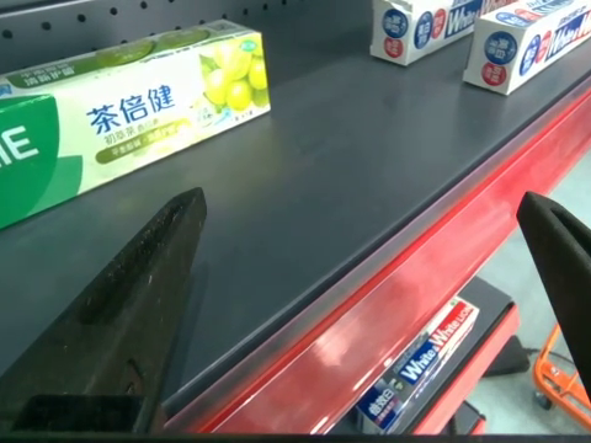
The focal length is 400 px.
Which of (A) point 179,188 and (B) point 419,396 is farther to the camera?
(B) point 419,396

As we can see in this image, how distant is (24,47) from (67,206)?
16.3 cm

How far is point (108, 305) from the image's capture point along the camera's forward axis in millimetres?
88

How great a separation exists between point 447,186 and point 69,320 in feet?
0.595

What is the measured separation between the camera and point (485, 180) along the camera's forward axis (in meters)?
0.216

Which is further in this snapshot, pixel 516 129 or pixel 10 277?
pixel 516 129

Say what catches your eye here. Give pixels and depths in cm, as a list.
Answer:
- green box (96, 117): 20.5 cm

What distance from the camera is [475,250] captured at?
8.76 inches

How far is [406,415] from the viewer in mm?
482

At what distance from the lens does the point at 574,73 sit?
29.0cm

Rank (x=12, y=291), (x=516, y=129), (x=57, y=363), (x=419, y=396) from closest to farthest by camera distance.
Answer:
(x=57, y=363), (x=12, y=291), (x=516, y=129), (x=419, y=396)

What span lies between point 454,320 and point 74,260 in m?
0.507

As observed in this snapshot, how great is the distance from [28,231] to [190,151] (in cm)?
8.9

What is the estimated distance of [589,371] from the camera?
86 mm

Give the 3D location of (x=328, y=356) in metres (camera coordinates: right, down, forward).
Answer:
(0.014, 0.055, 0.163)

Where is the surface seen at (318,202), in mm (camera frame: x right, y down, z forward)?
(12, -10, 204)

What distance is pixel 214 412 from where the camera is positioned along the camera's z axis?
13.7cm

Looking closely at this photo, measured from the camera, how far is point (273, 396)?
14.9cm
